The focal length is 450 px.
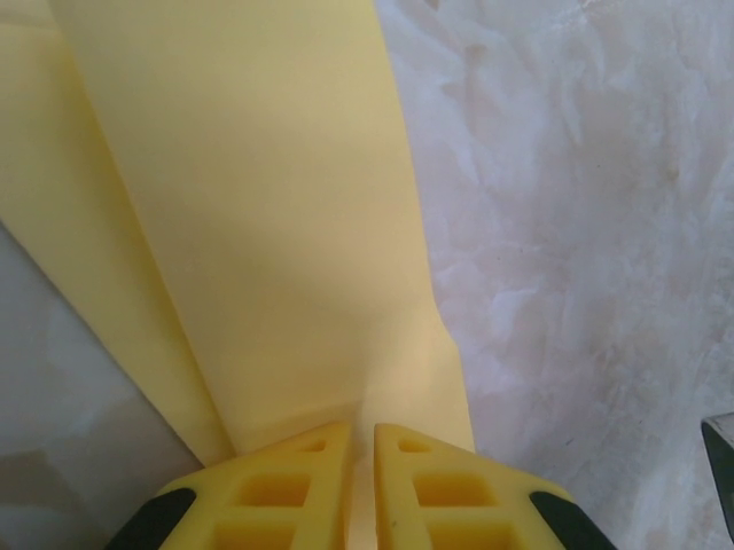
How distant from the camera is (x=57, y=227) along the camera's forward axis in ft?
0.199

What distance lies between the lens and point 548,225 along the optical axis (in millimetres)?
135

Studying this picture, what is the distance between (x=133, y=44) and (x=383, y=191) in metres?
0.051

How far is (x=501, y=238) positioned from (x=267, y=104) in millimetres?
73

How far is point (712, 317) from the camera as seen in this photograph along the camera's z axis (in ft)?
0.786

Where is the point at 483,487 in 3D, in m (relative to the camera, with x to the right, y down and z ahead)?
(0.019, 0.032, 0.068)

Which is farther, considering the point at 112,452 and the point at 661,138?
the point at 661,138

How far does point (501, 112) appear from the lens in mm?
117

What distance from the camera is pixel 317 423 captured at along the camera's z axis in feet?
0.293

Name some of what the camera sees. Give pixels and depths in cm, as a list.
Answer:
- paper [264,206]: 7.8 cm

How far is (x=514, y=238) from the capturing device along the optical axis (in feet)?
0.409

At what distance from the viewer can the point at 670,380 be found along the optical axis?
0.685 ft

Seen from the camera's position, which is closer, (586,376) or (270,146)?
(270,146)

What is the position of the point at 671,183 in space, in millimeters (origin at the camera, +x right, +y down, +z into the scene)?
(132, -40, 189)

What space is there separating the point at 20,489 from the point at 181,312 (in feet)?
0.104

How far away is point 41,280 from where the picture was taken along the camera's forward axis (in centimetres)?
6.0

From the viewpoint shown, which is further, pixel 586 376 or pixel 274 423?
pixel 586 376

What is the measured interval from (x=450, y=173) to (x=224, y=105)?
5.6cm
